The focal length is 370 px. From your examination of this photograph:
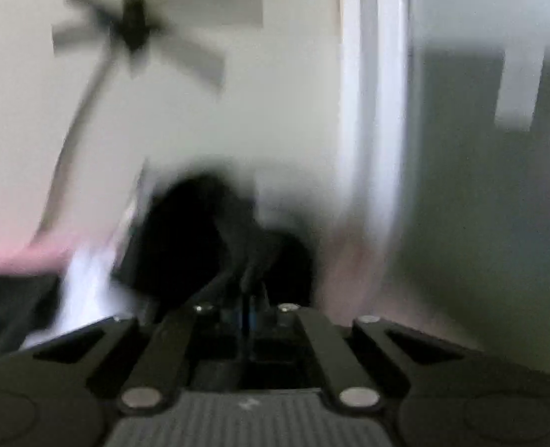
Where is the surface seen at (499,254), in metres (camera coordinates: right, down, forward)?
(0.204, 0.031, 0.291)

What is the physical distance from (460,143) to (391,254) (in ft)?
0.534

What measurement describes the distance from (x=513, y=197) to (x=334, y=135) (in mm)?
251

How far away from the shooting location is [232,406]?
0.056 metres

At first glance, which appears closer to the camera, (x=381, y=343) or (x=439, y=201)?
(x=381, y=343)

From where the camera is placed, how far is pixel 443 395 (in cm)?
5.6

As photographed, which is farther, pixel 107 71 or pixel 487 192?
pixel 107 71

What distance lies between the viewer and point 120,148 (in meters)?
0.375

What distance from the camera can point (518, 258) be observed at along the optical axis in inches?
10.65

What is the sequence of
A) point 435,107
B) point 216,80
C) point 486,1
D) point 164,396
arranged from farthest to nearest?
point 216,80, point 435,107, point 486,1, point 164,396

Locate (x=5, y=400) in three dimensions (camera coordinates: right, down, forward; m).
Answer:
(-0.045, 0.031, 0.046)

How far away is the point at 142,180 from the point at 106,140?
0.201ft

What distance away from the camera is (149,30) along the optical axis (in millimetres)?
337

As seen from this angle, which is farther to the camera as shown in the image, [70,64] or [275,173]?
[275,173]

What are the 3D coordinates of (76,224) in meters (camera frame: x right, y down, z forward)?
(-0.228, 0.004, 0.385)

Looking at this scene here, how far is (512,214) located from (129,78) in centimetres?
39.5

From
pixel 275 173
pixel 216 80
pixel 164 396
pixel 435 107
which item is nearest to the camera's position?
pixel 164 396

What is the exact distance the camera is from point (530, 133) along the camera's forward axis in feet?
0.771

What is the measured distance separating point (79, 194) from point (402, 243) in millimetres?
374

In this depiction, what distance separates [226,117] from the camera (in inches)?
15.98

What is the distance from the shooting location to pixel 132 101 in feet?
1.185

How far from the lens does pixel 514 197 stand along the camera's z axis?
265 mm

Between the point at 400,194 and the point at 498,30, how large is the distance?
0.677 feet
